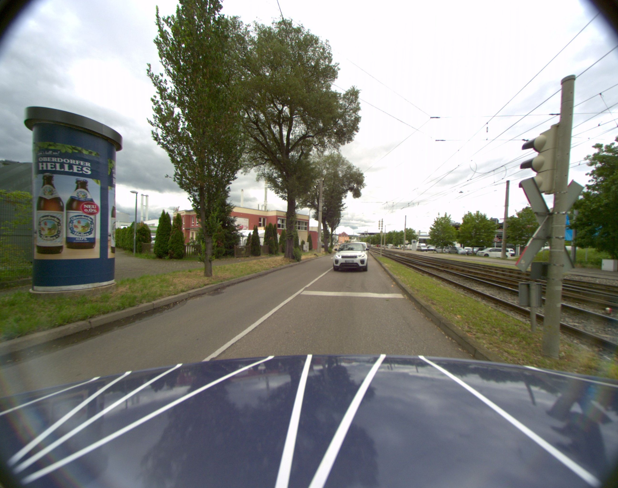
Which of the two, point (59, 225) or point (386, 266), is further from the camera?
point (386, 266)

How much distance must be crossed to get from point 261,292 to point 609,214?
25.2 metres

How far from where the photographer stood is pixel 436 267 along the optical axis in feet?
55.7

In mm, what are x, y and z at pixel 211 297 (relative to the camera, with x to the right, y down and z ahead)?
(-3268, 1693, 7210)

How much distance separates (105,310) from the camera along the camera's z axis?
4849 millimetres

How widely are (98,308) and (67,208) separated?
2.29 meters

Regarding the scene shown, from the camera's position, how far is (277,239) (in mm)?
24433

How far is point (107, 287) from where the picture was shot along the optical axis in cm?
556

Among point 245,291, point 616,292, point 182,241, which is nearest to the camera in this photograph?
point 245,291

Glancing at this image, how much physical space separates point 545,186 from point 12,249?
1507 cm

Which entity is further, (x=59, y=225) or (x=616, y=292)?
(x=616, y=292)

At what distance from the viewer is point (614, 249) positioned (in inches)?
752

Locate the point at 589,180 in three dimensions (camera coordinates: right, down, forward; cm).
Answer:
(2423, -576, 1886)

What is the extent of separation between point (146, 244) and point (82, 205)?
47.0 ft

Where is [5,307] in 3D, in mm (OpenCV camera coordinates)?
(-6187, 1239, 4412)

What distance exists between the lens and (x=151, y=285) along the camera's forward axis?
23.7 ft

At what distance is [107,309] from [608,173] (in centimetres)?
3075

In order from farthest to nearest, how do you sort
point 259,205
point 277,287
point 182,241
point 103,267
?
1. point 259,205
2. point 182,241
3. point 277,287
4. point 103,267

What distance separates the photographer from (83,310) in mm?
4683

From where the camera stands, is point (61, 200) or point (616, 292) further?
point (616, 292)

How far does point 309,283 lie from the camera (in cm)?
910

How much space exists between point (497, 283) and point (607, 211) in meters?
16.5

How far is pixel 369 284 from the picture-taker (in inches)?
342
